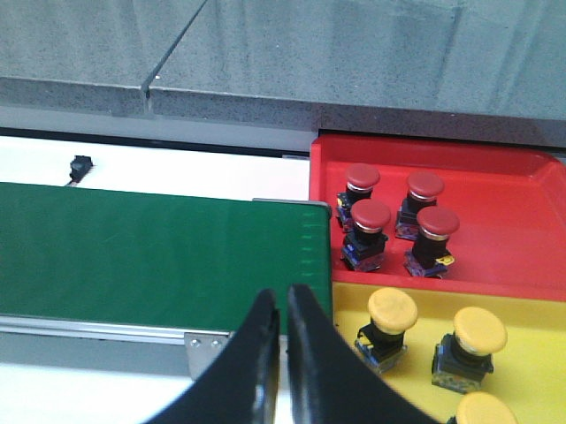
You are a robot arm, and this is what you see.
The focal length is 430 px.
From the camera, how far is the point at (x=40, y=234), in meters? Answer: roughly 0.387 meters
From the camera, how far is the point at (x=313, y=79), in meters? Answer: roughly 0.585 meters
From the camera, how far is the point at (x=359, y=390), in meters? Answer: roughly 0.068 meters
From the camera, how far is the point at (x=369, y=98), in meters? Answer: roughly 0.551 meters
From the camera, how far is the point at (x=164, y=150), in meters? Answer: roughly 0.617 meters
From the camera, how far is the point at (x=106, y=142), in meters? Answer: roughly 0.624 meters
